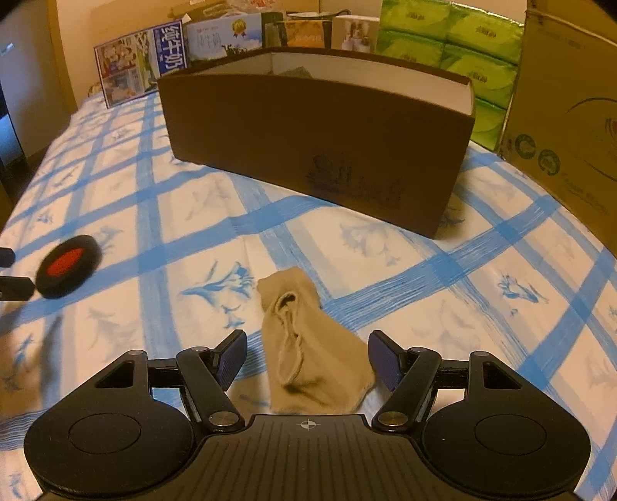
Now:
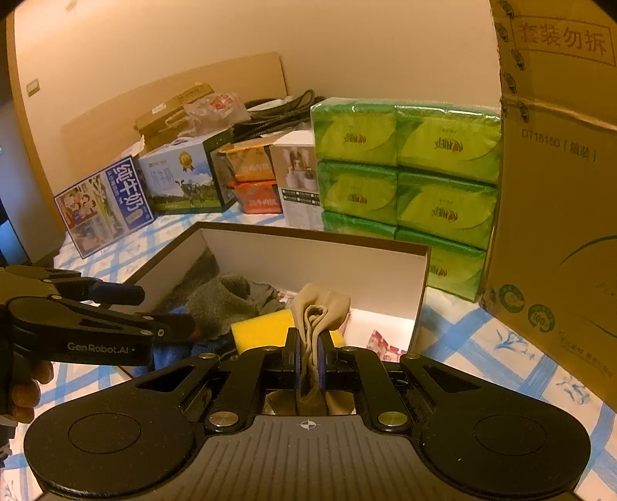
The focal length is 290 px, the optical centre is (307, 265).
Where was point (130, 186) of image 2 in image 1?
[174, 46]
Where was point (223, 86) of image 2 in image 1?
out of view
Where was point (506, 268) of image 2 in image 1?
[522, 121]
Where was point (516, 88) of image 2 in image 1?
[537, 5]
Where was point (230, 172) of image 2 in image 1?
[281, 41]
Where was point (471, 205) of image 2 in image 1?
[498, 73]
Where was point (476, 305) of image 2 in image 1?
[495, 155]
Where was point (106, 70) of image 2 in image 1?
out of view
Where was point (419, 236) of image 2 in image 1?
hidden
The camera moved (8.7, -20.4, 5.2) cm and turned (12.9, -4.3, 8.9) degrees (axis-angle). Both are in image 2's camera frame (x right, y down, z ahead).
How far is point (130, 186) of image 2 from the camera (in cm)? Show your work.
In image 1: (174, 46)
Lens distortion: too large to triangulate
Depth by eye: about 71.4 cm
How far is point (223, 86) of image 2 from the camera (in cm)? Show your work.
In image 1: out of view, so can't triangulate
Depth by eye: about 133.8 cm
